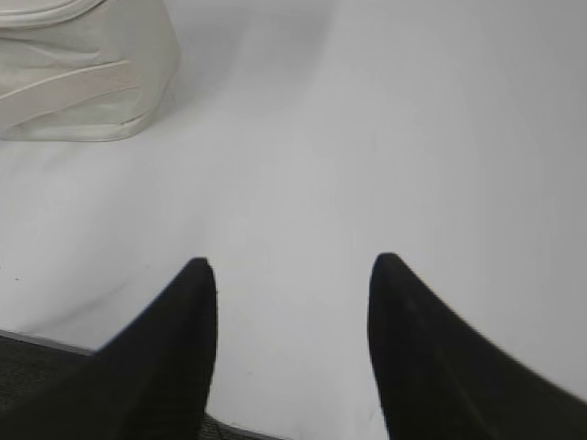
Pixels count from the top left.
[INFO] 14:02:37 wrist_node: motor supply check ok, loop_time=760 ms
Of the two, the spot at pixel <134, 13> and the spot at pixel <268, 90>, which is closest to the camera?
The spot at pixel <134, 13>
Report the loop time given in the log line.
760 ms
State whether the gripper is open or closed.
It is open.
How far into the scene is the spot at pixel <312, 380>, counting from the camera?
33.1 cm
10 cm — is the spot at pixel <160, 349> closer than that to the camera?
Yes
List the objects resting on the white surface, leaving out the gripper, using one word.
Pouch
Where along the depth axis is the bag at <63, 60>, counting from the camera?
38.5 cm
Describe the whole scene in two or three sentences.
A plain white surface fills most of the view, with a cream-coloured, soft-looking item that resembles a bag or pouch at the top left. Two dark, blurry gripper fingers reach in from the bottom edge, and a dark area shows beyond the surface's edge at the bottom left.
